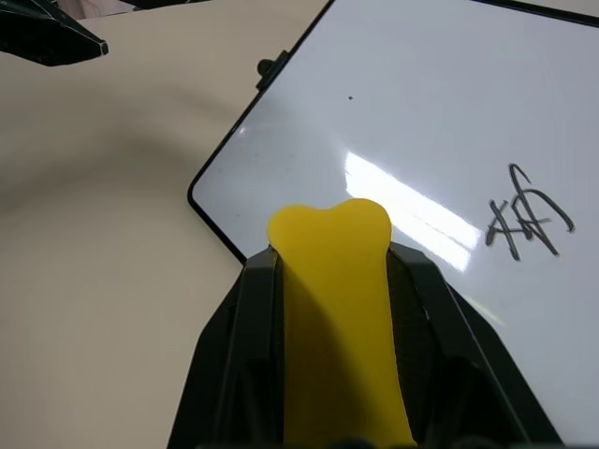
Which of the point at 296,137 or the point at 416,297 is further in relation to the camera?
the point at 296,137

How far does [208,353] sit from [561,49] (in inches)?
8.04

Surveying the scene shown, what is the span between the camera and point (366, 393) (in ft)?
0.268

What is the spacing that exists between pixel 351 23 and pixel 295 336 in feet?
0.717

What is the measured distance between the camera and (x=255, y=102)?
0.845 feet

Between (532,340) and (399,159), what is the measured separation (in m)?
0.102

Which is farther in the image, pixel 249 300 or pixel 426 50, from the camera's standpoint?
pixel 426 50

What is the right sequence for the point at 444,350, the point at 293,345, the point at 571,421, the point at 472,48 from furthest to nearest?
the point at 472,48
the point at 571,421
the point at 293,345
the point at 444,350

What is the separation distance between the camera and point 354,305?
8.8cm

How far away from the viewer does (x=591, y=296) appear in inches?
5.56

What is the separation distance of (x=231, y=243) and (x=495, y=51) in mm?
179

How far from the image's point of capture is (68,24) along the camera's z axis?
16.7cm

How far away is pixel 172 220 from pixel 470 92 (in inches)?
7.88

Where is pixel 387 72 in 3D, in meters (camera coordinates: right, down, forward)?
(0.054, -0.088, 0.212)

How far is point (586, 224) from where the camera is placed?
5.82 inches

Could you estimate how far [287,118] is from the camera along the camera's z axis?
0.239 m

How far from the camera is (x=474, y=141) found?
178mm

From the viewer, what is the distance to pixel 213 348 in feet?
0.212

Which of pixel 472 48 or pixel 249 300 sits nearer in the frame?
pixel 249 300

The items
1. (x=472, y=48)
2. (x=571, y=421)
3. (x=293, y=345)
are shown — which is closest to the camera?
(x=293, y=345)

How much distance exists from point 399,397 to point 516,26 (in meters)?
0.194

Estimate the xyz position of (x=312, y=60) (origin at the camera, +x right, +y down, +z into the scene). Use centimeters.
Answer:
(1.2, -10.9, 24.3)

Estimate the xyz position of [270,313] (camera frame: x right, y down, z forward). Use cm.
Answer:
(-0.4, 1.6, 6.7)
